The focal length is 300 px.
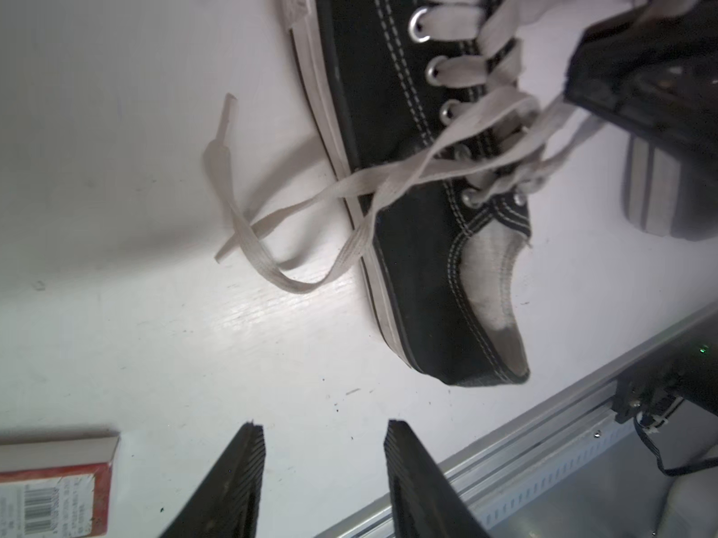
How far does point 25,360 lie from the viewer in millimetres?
116

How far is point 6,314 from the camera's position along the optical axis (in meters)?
0.108

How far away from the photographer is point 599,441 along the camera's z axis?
394 mm

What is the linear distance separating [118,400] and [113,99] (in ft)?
0.423

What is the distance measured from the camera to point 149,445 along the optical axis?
0.153m

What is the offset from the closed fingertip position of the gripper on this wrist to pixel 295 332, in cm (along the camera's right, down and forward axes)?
(-2.6, -1.5, 7.3)

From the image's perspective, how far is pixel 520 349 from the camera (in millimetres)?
159

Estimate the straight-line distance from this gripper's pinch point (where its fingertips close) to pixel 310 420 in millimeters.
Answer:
111

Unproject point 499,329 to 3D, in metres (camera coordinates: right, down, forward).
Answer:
(0.070, 0.029, 0.163)

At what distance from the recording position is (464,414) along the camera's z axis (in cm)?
26.5

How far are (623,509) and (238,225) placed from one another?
2.382 ft

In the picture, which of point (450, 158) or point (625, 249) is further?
point (625, 249)

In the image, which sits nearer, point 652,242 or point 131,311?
point 131,311

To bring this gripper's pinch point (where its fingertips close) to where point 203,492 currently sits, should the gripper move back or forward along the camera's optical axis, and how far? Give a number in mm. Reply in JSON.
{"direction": "back", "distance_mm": 32}

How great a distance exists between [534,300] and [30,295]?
0.303 metres

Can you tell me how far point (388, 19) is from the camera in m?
0.107

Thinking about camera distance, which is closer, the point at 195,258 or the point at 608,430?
the point at 195,258

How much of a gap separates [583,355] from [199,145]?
0.361 m

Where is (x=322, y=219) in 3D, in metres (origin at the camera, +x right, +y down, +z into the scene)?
(-0.019, -0.023, 0.153)

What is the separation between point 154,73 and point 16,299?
101 mm

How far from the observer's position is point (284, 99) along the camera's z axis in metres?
0.126

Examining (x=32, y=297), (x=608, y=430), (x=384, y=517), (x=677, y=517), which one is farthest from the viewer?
(x=677, y=517)

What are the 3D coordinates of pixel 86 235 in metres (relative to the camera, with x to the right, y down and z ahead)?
(-0.111, -0.013, 0.111)

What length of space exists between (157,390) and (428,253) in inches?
5.98

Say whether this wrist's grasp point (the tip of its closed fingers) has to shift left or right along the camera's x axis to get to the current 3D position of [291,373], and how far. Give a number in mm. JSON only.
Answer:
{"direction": "left", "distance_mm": 30}

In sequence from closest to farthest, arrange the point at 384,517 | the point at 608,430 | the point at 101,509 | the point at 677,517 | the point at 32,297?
the point at 32,297 → the point at 101,509 → the point at 384,517 → the point at 608,430 → the point at 677,517

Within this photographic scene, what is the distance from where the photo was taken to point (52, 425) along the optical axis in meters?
0.129
